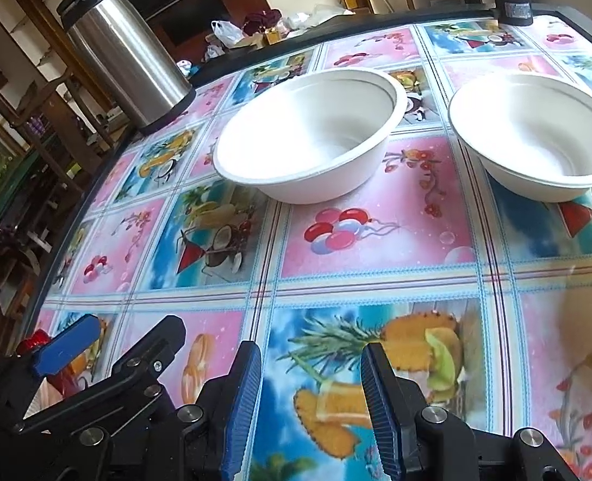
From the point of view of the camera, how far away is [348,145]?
0.929 feet

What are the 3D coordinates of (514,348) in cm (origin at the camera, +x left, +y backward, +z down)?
(-11.3, -14.0, 5.4)

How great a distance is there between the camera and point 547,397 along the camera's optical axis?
0.12 m

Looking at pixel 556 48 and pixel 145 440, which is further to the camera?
pixel 556 48

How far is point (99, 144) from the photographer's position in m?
1.60

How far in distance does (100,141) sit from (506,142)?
1949mm

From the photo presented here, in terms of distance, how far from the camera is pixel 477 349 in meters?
0.15

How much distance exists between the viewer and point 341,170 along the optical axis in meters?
0.20

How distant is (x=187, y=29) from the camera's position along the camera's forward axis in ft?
6.74

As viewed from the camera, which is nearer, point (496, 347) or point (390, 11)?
point (496, 347)

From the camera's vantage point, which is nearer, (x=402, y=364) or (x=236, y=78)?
(x=402, y=364)

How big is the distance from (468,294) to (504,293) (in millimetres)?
21

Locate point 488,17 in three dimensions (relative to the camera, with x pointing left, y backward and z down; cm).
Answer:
(-28.8, -37.0, -35.6)

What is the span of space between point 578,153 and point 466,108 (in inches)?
3.87

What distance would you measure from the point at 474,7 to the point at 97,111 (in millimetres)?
3096

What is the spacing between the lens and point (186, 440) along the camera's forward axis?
0.07 m

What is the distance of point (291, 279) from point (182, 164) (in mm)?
255

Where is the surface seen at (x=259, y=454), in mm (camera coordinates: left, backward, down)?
(22, -162, 120)

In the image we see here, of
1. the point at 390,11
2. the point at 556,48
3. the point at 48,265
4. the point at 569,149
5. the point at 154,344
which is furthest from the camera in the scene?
the point at 390,11

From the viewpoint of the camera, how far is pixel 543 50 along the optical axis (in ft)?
0.90

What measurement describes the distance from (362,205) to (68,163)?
1.75 meters

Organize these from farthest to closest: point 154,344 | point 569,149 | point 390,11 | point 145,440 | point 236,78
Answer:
point 390,11, point 236,78, point 569,149, point 154,344, point 145,440

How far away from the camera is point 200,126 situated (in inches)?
17.73
